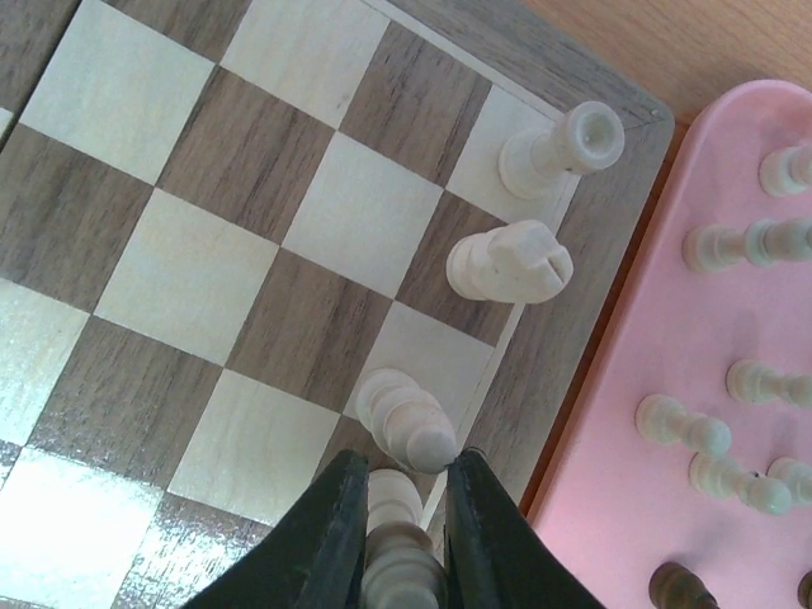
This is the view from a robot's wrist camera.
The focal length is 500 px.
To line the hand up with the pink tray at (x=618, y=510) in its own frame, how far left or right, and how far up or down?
Right by 7.0 cm / down by 6.3 cm
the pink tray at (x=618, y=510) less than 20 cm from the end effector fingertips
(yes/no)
Yes
